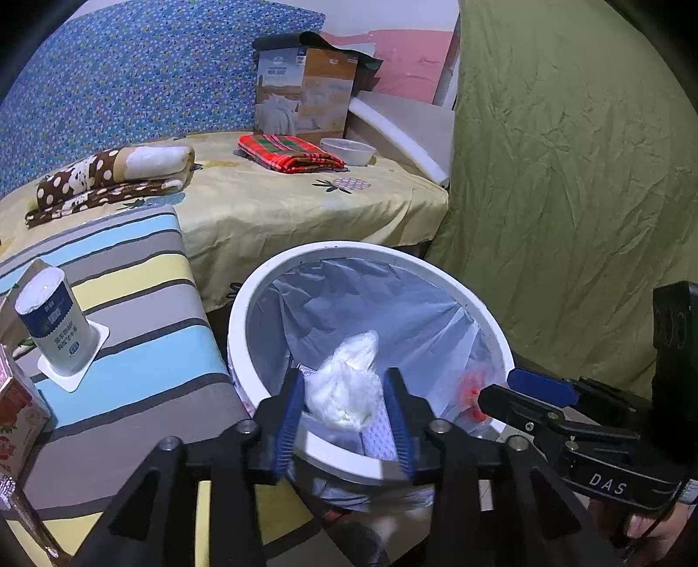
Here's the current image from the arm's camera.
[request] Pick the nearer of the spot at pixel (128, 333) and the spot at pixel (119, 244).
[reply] Of the spot at pixel (128, 333) and the spot at pixel (119, 244), the lower depth value goes to the spot at pixel (128, 333).
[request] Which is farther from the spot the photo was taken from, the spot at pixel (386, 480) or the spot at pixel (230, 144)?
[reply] For the spot at pixel (386, 480) versus the spot at pixel (230, 144), the deeper object is the spot at pixel (230, 144).
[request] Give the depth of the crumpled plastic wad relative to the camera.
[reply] Measured from the camera, the crumpled plastic wad is 14.7 centimetres away.
